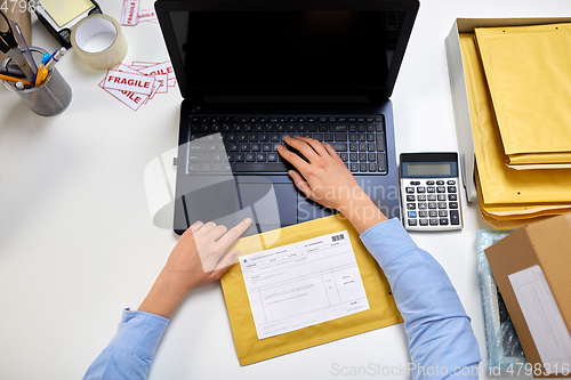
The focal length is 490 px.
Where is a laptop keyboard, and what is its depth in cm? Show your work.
Location: (272, 134)
Edges: (190, 145), (384, 140)
Size in the image = √((384 - 190)² + (145 - 140)²) = 194 px
True size ≈ 34.8 cm
Distance from the camera = focal length × true size / size in the image = 490 × 34.8 / 194 = 87.9 cm
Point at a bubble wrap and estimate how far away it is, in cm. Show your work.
Location: (496, 309)
Edges: (482, 229), (506, 368)
Size in the image = √((506 - 482)² + (368 - 229)²) = 141 px
True size ≈ 22.5 cm
Distance from the camera = focal length × true size / size in the image = 490 × 22.5 / 141 = 78.2 cm
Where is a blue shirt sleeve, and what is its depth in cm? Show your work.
Location: (425, 306)
Edges: (383, 223), (461, 378)
Size in the image = √((461 - 383)² + (378 - 223)²) = 174 px
True size ≈ 27.4 cm
Distance from the camera = focal length × true size / size in the image = 490 × 27.4 / 174 = 77.2 cm
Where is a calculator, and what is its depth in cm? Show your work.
Location: (431, 192)
Edges: (425, 153), (435, 229)
Size in the image = √((435 - 425)² + (229 - 153)²) = 77 px
True size ≈ 13.3 cm
Distance from the camera = focal length × true size / size in the image = 490 × 13.3 / 77 = 84.6 cm
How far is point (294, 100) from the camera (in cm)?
89.1
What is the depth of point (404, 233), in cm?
81.4
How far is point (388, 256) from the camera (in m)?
0.793
